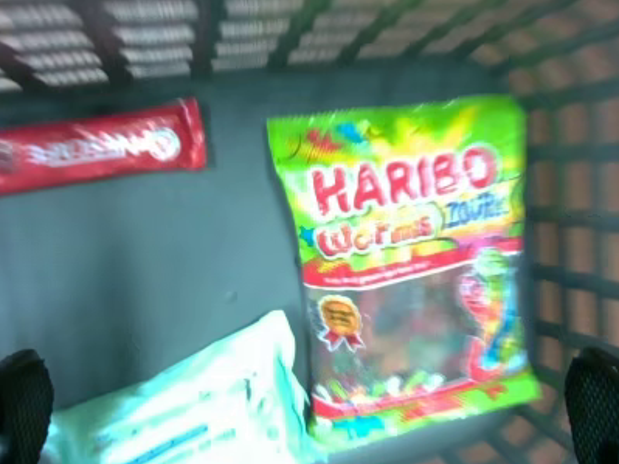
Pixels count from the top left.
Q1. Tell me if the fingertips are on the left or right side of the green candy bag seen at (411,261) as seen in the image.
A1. Left.

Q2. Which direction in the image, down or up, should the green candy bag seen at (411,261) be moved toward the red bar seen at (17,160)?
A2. Up.

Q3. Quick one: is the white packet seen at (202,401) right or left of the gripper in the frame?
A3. Left.

